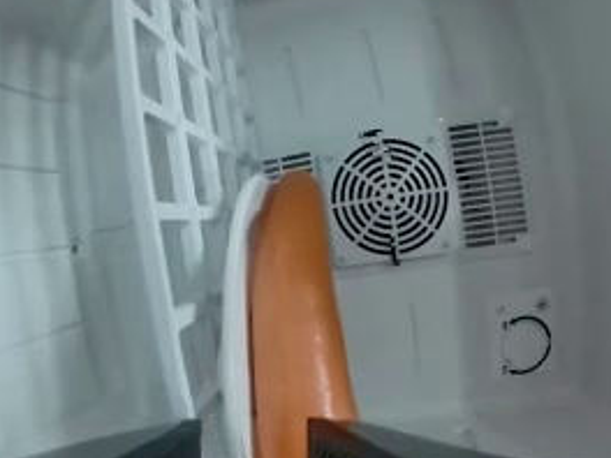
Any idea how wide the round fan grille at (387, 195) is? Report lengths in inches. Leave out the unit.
3.3
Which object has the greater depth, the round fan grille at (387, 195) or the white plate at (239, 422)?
round fan grille
